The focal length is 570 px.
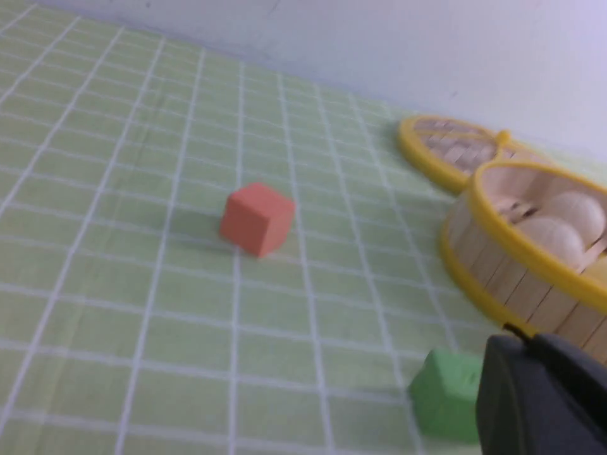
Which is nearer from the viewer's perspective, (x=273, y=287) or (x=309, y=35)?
(x=273, y=287)

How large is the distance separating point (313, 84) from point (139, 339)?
1.627ft

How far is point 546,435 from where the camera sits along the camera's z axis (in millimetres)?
85

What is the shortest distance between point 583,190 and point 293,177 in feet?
0.888

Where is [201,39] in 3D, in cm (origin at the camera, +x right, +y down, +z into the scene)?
(-12.2, -22.5, 68.7)

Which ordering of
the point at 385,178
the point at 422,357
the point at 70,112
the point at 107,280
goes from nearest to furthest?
the point at 107,280
the point at 422,357
the point at 70,112
the point at 385,178

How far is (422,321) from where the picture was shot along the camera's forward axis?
1.246 ft

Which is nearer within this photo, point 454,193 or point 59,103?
point 59,103

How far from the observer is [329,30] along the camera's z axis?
69.8cm

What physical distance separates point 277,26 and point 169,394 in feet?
1.731

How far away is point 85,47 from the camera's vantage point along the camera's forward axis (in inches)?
22.93

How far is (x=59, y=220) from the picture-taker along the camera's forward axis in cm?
34.7

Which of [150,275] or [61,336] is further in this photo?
[150,275]

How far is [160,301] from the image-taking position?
0.319 meters

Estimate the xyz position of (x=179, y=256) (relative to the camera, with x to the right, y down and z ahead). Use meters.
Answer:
(-0.078, 0.018, 0.356)

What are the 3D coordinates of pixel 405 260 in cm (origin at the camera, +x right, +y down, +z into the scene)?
(7.8, 2.6, 43.8)

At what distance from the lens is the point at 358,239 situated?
1.446 feet

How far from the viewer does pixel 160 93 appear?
0.549 metres

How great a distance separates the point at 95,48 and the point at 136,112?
13.8cm

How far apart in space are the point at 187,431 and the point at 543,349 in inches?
7.51

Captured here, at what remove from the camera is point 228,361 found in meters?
0.298

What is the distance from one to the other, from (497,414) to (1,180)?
349 millimetres

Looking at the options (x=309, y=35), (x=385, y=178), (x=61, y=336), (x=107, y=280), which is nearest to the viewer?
(x=61, y=336)
